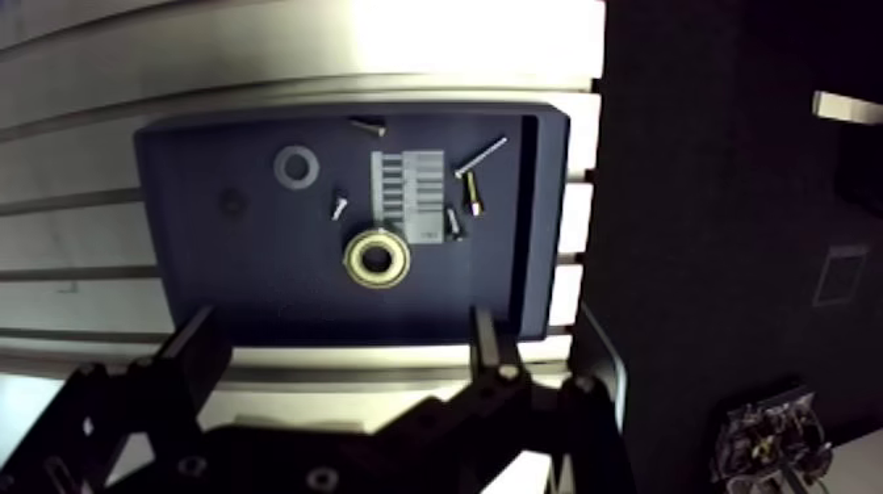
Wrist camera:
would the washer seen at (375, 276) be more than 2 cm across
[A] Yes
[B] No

[A]

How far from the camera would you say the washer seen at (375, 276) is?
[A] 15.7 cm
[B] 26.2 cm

[B]

